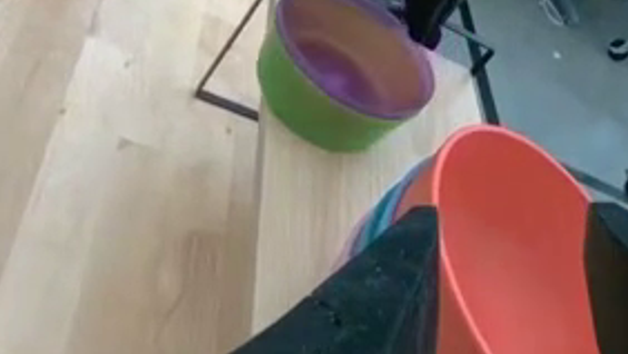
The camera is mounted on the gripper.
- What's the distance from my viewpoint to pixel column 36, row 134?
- The depth is 21.9 inches.
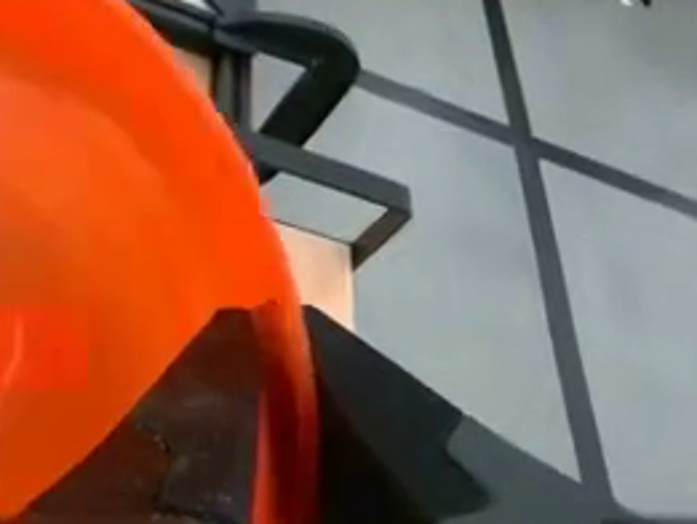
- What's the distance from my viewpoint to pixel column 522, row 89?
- The depth is 93.1 inches.
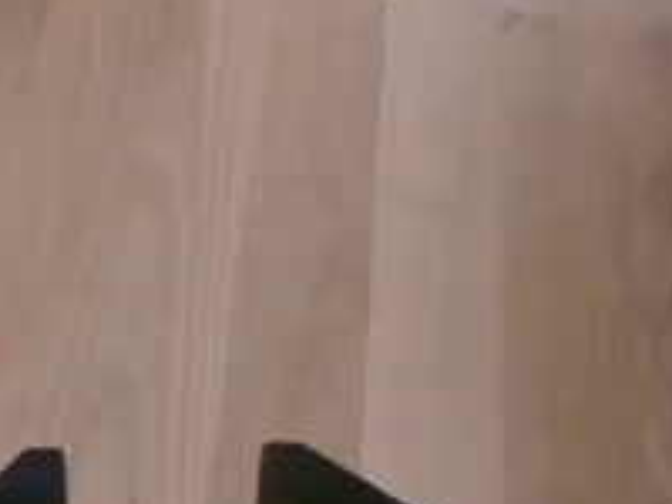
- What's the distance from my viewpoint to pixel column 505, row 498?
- The depth is 14.7 inches.
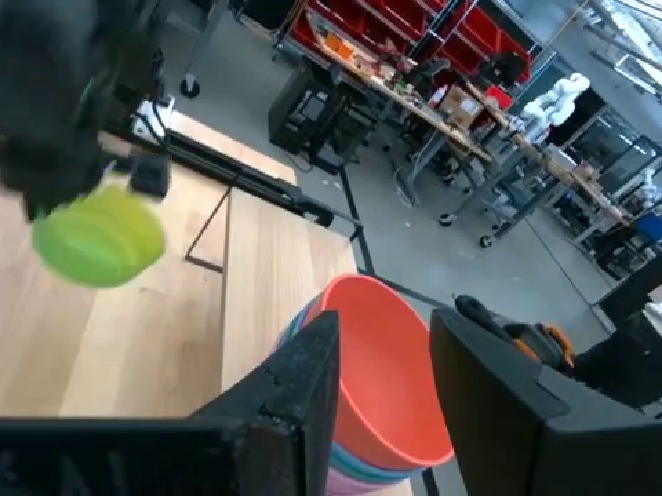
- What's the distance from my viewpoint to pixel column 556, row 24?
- The depth is 194.8 inches.
